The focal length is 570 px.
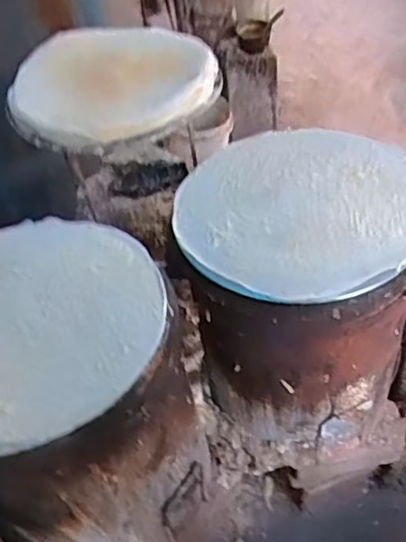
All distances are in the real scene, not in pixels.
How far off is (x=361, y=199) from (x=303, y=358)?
0.244 meters

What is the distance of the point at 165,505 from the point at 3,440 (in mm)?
354

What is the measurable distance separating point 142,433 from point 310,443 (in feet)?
1.364

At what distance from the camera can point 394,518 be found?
132.8cm

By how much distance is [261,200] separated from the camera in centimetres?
88.5

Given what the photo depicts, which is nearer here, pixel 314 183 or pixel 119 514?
pixel 119 514

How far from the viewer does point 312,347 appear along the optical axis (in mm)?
813

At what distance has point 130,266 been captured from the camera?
79.1cm

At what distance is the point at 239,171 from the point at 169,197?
317mm

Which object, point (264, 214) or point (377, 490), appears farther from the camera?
point (377, 490)

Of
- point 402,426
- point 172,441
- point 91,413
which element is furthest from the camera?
point 402,426

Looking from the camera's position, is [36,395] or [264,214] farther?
[264,214]

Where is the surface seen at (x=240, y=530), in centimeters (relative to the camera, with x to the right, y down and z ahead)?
(9.1, 63.8, 130.7)

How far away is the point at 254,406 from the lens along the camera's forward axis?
3.193ft

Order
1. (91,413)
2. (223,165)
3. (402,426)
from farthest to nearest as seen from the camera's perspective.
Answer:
(402,426) → (223,165) → (91,413)

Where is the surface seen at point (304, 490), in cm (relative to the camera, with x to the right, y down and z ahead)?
(23.1, 49.7, 121.1)

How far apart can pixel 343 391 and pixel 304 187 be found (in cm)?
33.1

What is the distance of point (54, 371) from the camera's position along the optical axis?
26.14 inches

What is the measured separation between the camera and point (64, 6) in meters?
2.033

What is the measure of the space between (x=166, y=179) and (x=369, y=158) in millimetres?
506

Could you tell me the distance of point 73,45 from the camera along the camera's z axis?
127.8 centimetres

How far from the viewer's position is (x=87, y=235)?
33.31 inches

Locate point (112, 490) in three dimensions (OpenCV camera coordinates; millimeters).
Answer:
(-123, 297, 740)
